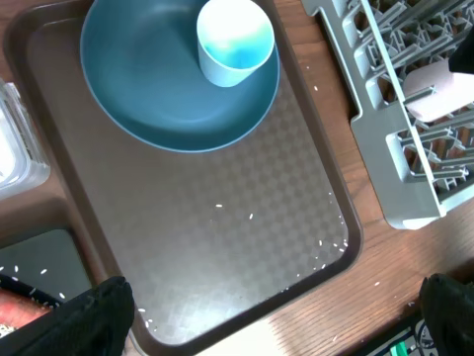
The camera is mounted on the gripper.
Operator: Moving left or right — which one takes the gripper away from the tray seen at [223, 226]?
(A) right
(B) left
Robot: (A)
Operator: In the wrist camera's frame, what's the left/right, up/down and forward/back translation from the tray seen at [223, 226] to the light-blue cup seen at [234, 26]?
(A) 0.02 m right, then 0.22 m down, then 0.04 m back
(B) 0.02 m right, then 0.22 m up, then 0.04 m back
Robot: (B)
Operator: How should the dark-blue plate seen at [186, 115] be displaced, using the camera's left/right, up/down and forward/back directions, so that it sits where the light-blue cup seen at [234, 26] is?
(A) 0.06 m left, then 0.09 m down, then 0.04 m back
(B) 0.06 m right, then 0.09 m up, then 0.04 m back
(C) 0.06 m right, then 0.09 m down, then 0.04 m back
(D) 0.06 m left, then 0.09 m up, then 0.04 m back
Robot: (B)
